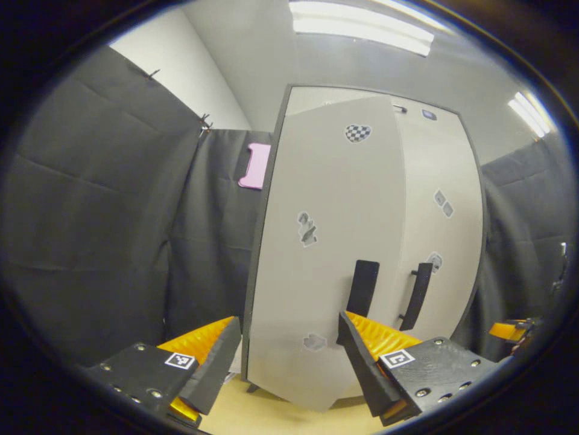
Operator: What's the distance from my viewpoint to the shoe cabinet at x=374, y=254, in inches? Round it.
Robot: 11 in.
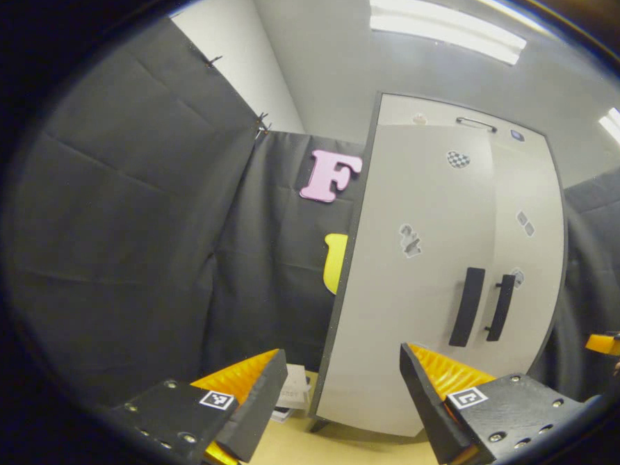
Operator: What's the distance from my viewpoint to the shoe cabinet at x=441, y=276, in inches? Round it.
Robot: 13 in.
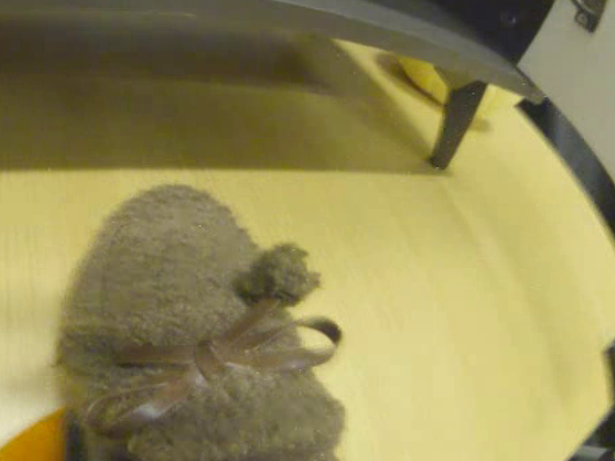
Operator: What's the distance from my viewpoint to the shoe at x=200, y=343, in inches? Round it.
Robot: 4 in.
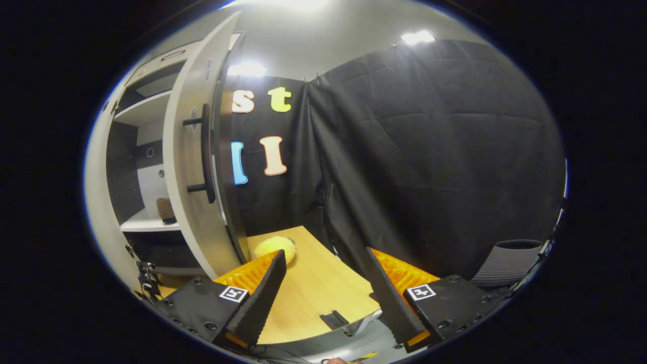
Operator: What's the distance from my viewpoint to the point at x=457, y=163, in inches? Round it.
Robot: 19 in.
